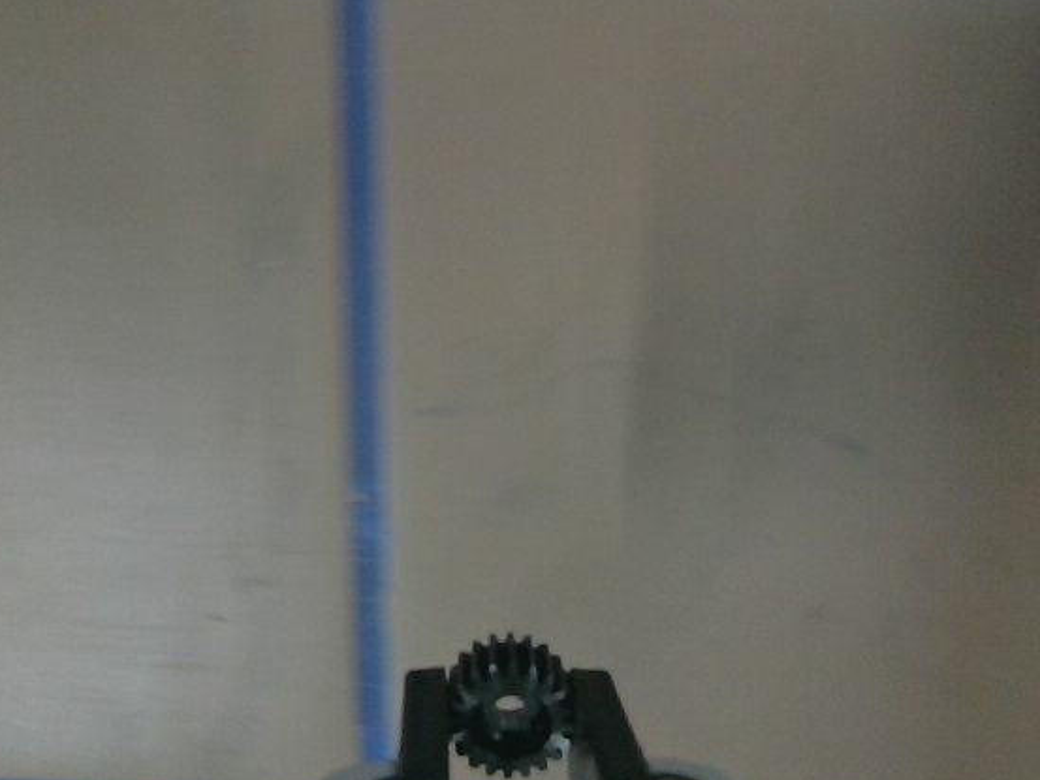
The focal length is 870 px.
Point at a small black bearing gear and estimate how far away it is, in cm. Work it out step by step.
Location: (510, 713)
Endpoints: (503, 642), (516, 771)
Apparent size = √((516 - 503)² + (771 - 642)²) = 130 px
Real size ≈ 2.1 cm
Distance from the camera = focal length × real size / apparent size = 870 × 2.1 / 130 = 14.1 cm
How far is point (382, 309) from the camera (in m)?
0.233
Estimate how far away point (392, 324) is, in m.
0.234
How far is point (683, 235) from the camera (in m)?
0.228
